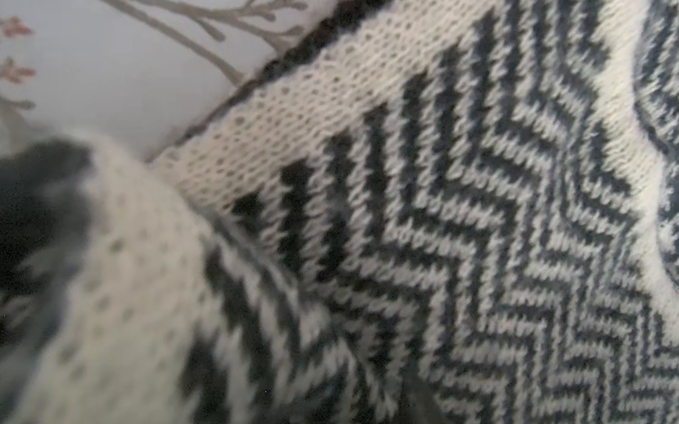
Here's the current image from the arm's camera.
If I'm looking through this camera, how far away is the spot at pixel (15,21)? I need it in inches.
Roughly 2.7 inches from the viewpoint.
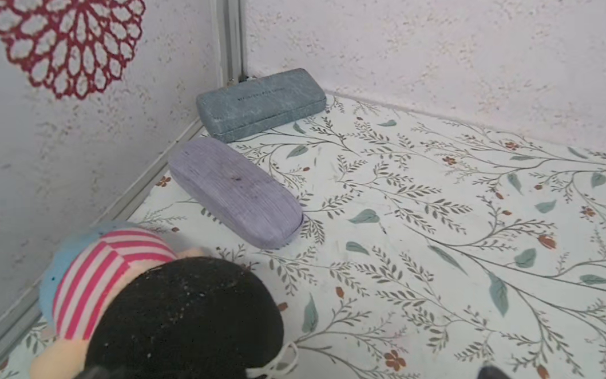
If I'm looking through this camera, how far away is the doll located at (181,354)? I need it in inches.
Roughly 7.4 inches from the viewpoint.
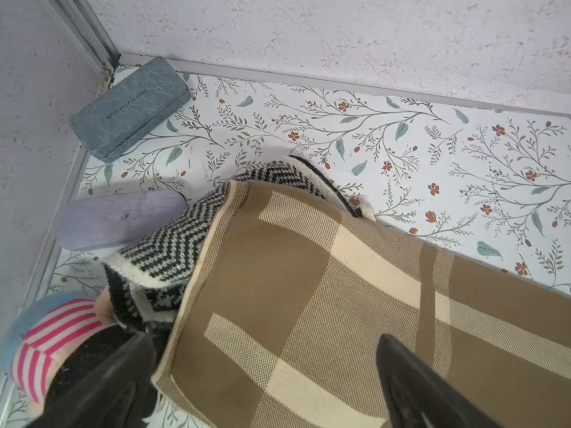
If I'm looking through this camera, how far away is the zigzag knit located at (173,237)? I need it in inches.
Roughly 8.7 inches from the viewpoint.
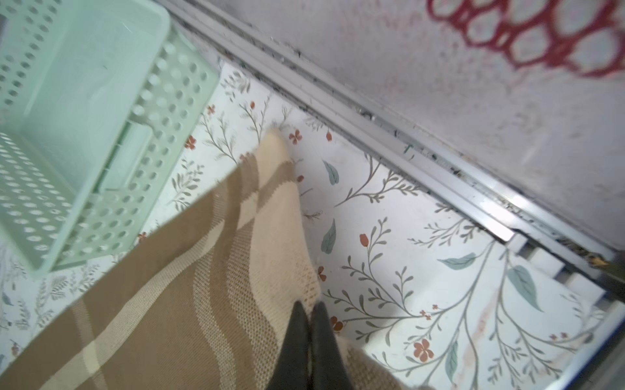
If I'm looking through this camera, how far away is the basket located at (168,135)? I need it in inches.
Roughly 9.4 inches from the viewpoint.
